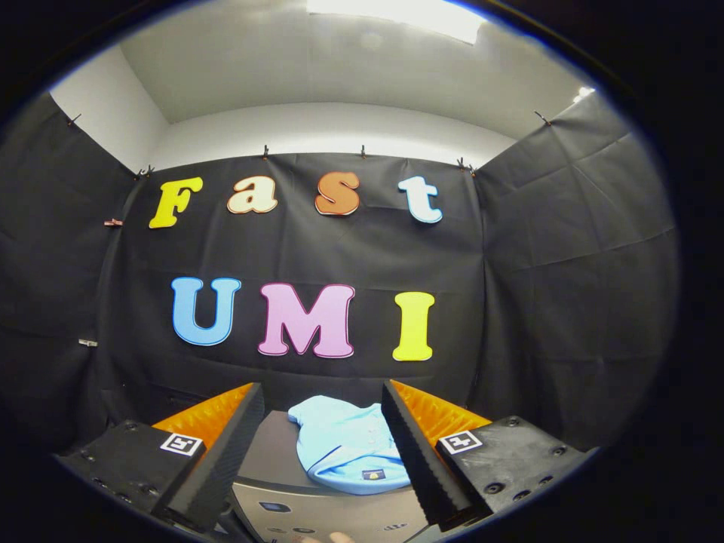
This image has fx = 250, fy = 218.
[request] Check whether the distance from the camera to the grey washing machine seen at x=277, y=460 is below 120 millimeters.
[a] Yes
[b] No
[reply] [b] No
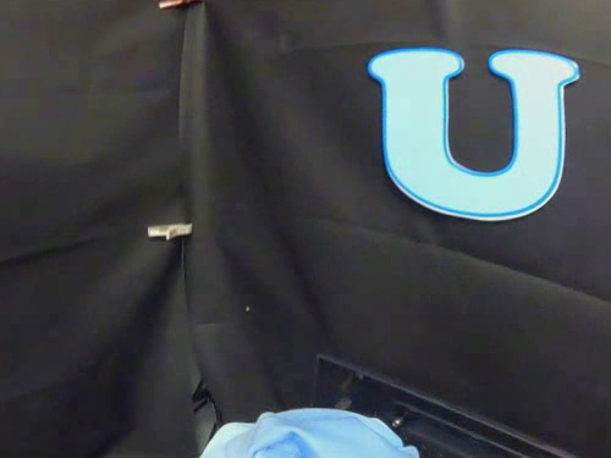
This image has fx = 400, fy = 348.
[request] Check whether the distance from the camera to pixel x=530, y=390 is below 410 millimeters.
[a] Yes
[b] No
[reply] [b] No
